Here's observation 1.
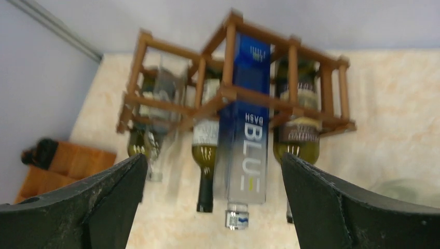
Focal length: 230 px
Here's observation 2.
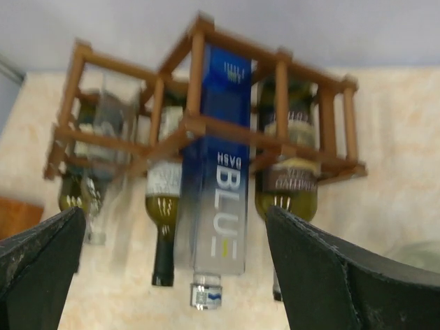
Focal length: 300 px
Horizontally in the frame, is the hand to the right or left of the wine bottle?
left
